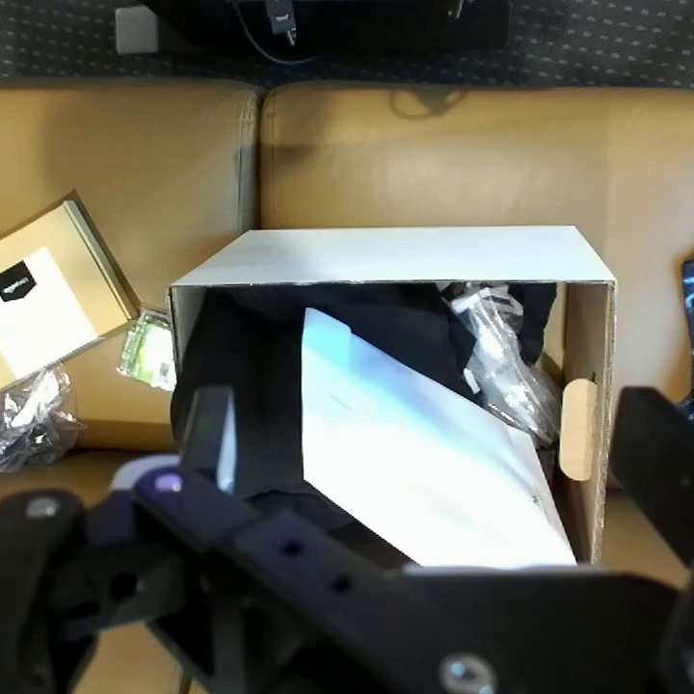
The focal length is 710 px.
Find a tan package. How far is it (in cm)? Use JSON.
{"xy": [28, 298], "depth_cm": 89.4}
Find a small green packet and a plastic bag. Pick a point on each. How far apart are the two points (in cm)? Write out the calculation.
Small green packet: at (148, 350), depth ≈ 91.5 cm
Plastic bag: at (3, 434), depth ≈ 97.1 cm
Gap across the image ≈ 24.1 cm
Depth gap = 97.1 − 91.5 = 5.6 cm
Total distance = √(gap across the image² + depth gap²) = √(24.1² + 5.6²) = 24.7 cm
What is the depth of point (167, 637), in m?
0.113
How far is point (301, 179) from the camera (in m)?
0.870
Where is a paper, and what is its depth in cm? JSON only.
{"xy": [410, 452], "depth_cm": 60.1}
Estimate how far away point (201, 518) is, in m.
0.107
